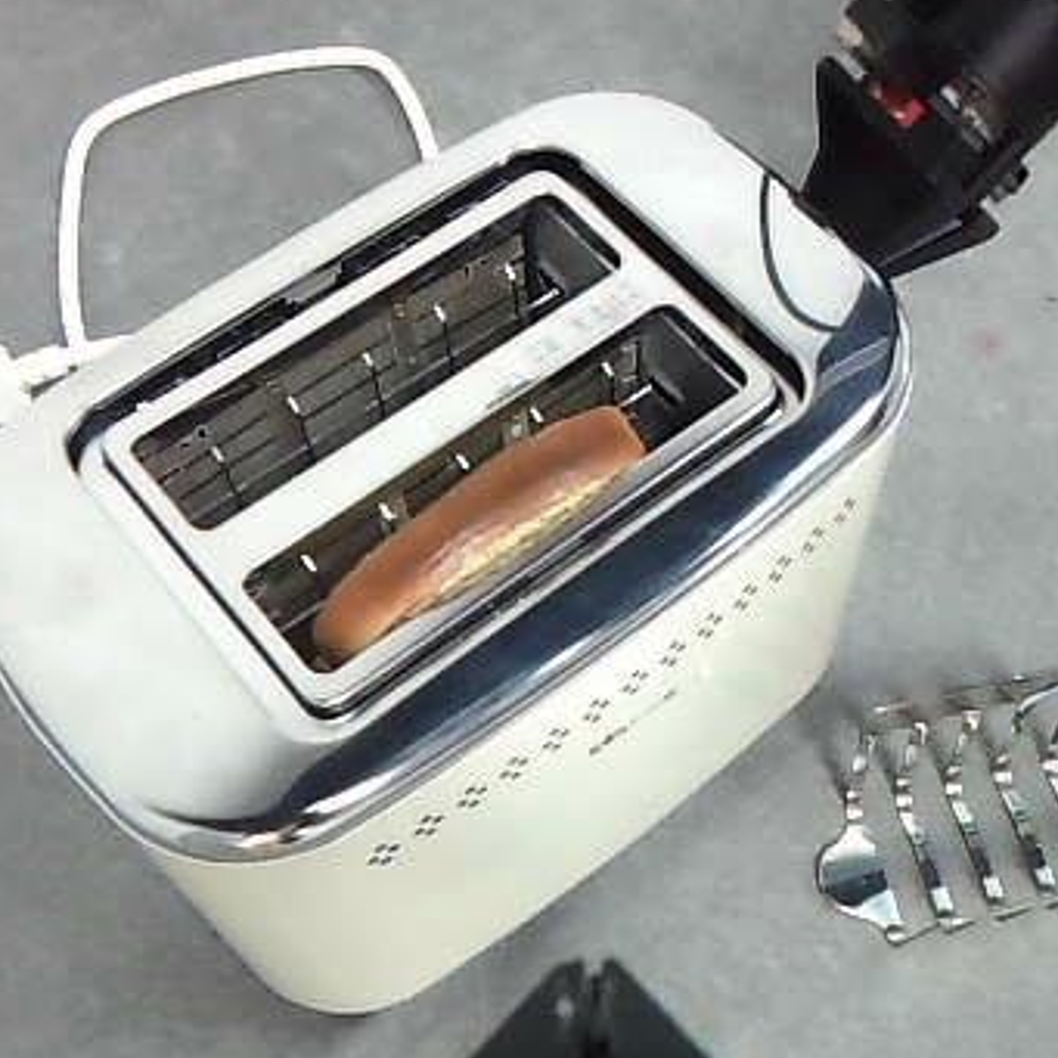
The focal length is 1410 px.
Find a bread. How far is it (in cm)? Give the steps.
Pixel: (541, 479)
Opposite edges: (315, 638), (628, 420)
Size in the image = √((628 − 315)² + (638 − 420)²) = 381 px
Physical size ≈ 9.7 cm
Depth = focal length × physical size ÷ size in the image = 1410 × 9.7 ÷ 381 = 35.9 cm
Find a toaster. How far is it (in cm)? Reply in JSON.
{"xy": [373, 811], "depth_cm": 33.0}
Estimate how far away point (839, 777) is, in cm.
51.9
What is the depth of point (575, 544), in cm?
34.9
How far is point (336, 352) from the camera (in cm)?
39.4
